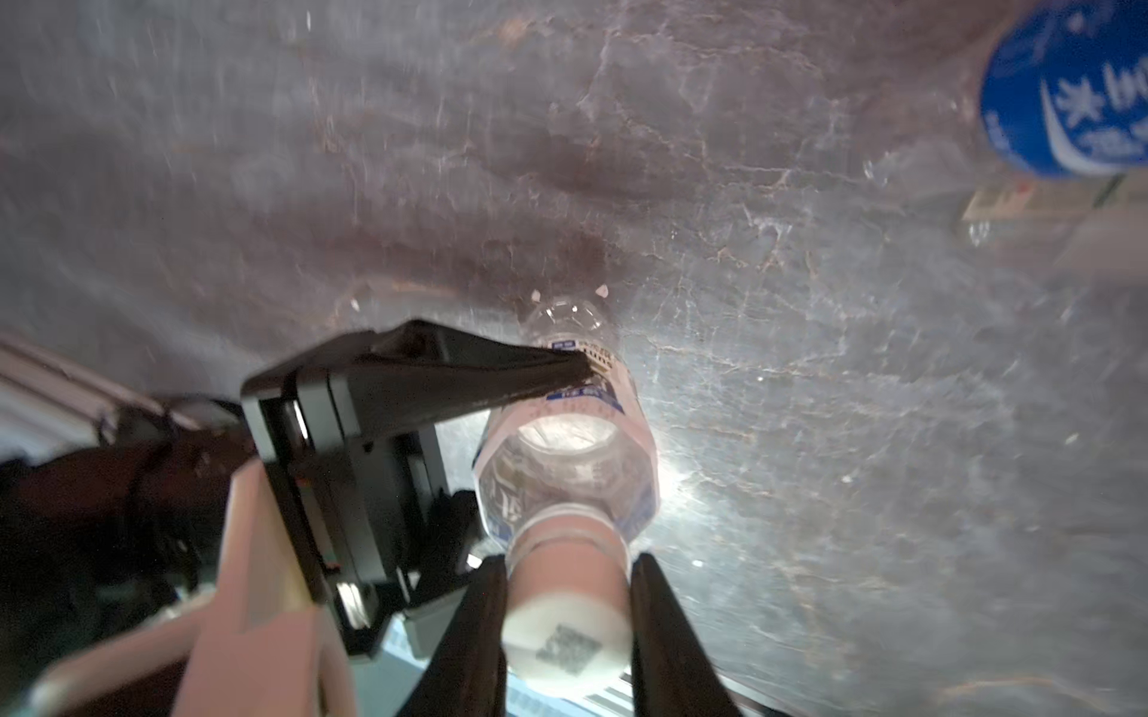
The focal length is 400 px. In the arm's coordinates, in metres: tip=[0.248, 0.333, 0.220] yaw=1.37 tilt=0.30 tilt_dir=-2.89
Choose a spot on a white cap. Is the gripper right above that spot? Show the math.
White cap: at (568, 631)
Spot straight below the gripper: (569, 580)
Gap right in the picture ≈ 0.002 m
Gap up in the picture ≈ 0.001 m
Picture right, in the arm's axes = (cos(yaw), sin(yaw)) = (cos(1.37), sin(1.37)) = (0.199, 0.980)
Picture up, in the arm's axes = (-sin(yaw), cos(yaw)) = (-0.980, 0.199)
Move = gap right × picture right + gap up × picture up = 0.002 × (0.199, 0.980) + 0.001 × (-0.980, 0.199) = (-0.001, 0.002) m
Goal = tip + move = (0.248, 0.333) + (-0.001, 0.002) = (0.247, 0.335) m
Length of the move = √((-0.001)² + 0.002²) = 0.002 m
Lined up (within 0.02 m)? 0.002 < 0.02, so yes
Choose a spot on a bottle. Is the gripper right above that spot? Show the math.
Bottle: at (571, 529)
Spot straight below the gripper: (569, 580)
Gap right in the picture ≈ 0.000 m
Gap up in the picture ≈ 0.013 m
Picture right, in the arm's axes = (cos(yaw), sin(yaw)) = (cos(1.37), sin(1.37)) = (0.199, 0.980)
Picture up, in the arm's axes = (-sin(yaw), cos(yaw)) = (-0.980, 0.199)
Move = gap right × picture right + gap up × picture up = 0.000 × (0.199, 0.980) + 0.013 × (-0.980, 0.199) = (-0.013, 0.003) m
Goal = tip + move = (0.248, 0.333) + (-0.013, 0.003) = (0.235, 0.336) m
Length of the move = √((-0.013)² + 0.003²) = 0.013 m
Lined up (within 0.02 m)? 0.013 < 0.02, so yes
